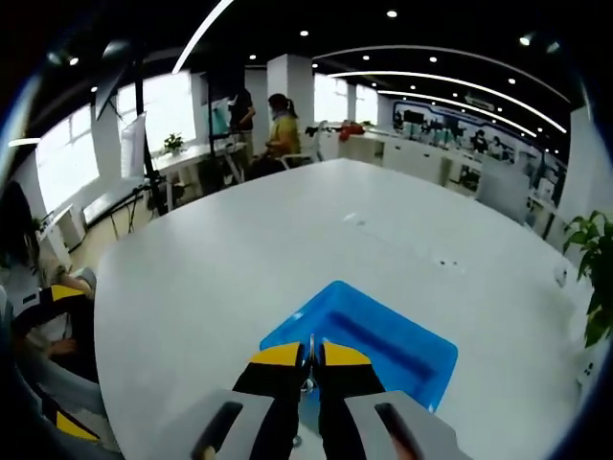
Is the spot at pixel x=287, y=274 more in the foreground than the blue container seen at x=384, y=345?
No.

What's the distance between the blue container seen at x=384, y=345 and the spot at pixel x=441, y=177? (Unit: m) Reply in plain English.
In the real scene, the blue container seen at x=384, y=345 and the spot at pixel x=441, y=177 are separated by 2.646 meters, point to point.

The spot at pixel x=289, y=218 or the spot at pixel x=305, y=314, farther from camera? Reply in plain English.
Of the pair the spot at pixel x=289, y=218 and the spot at pixel x=305, y=314, the one farther out is the spot at pixel x=289, y=218.

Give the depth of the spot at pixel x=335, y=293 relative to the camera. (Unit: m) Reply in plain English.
The camera sees the spot at pixel x=335, y=293 at a depth of 0.233 meters.

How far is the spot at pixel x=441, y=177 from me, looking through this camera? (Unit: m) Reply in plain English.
The distance between the lens and the spot at pixel x=441, y=177 is 2.081 meters.

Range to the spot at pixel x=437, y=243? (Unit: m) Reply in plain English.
Judging by eye, the spot at pixel x=437, y=243 is 0.382 meters from the camera.

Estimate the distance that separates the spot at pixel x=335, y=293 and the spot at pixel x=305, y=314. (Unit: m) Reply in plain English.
Straight-line distance, the spot at pixel x=335, y=293 to the spot at pixel x=305, y=314: 0.047 meters.

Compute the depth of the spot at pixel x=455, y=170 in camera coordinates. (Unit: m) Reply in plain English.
The depth of the spot at pixel x=455, y=170 is 3.042 meters.

